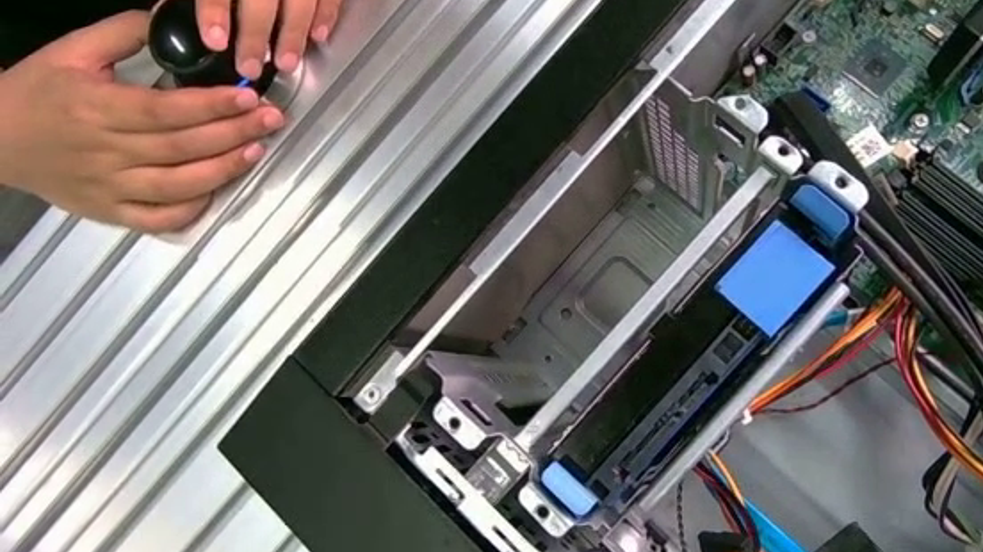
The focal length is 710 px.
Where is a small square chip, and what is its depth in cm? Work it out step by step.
Pixel: (877, 66)
Edge pixels: (861, 87), (890, 48)
Apparent size = sqrt((890 - 861)^2 + (87 - 48)^2) = 49 px
Actual size: about 2.3 cm
Depth = focal length * actual size / apparent size = 710 * 2.3 / 49 = 33.3 cm
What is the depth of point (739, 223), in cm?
20.7
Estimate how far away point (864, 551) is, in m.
0.139
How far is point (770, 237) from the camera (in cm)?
19.5
